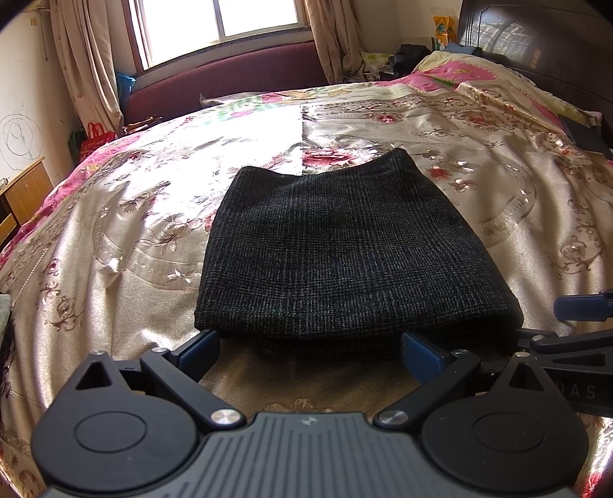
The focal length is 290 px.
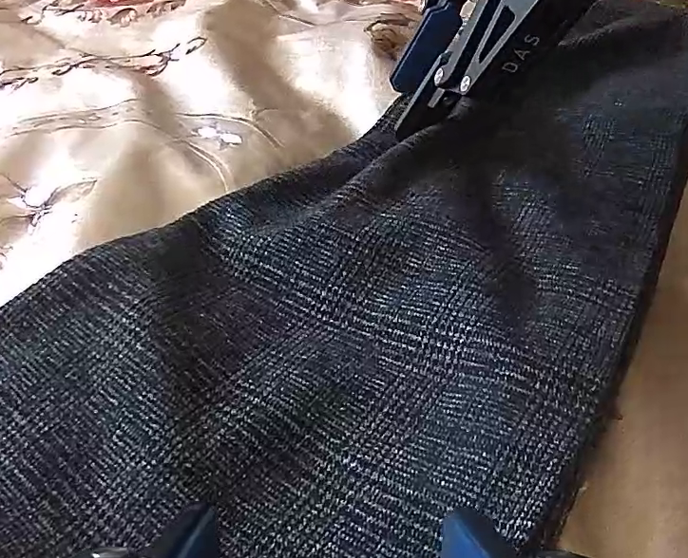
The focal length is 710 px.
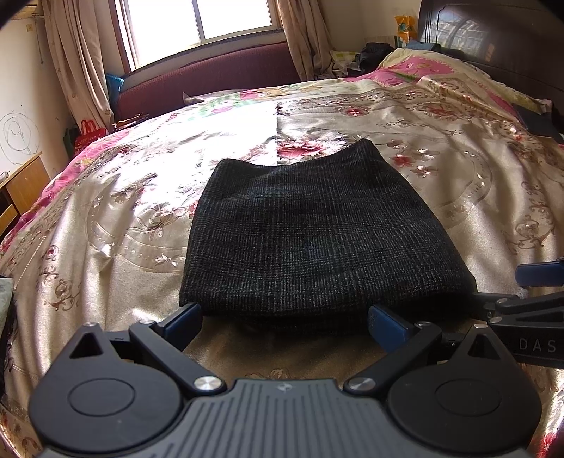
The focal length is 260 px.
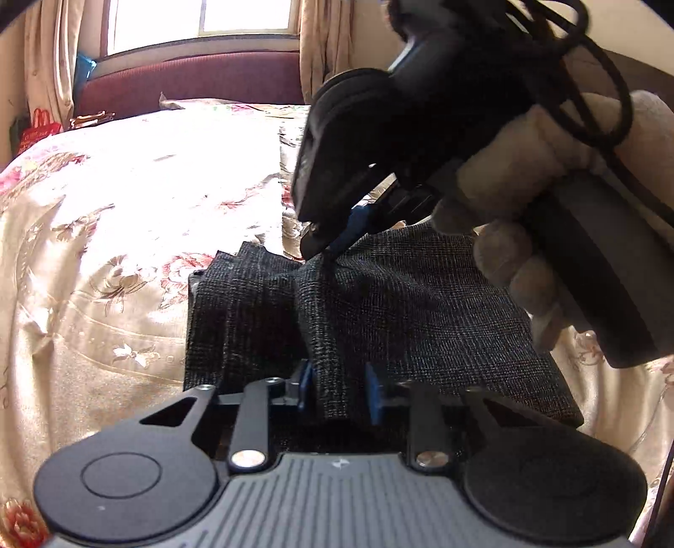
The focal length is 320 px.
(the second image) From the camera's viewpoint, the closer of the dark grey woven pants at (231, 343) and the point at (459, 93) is the dark grey woven pants at (231, 343).
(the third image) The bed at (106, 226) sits 32.5 centimeters from the camera.
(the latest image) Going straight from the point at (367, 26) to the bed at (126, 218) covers 233.8 centimeters.
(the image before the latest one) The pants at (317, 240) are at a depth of 20.7 centimeters.
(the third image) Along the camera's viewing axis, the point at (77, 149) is 170.8 centimeters out.
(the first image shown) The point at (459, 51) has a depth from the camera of 92.2 centimeters.
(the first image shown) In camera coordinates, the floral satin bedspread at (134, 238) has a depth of 30.9 centimeters.
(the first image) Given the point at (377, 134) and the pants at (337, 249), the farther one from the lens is the point at (377, 134).
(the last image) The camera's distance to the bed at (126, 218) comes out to 30.4 centimeters.
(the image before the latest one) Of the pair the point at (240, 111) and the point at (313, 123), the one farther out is the point at (240, 111).
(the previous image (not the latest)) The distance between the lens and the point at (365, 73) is 133.4 centimeters.
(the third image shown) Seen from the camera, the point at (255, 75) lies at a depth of 182.2 centimeters.
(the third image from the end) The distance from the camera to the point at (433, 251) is 24.9 centimeters.
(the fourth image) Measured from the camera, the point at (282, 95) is 178.4 centimeters away.
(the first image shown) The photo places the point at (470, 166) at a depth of 37.3 centimeters.
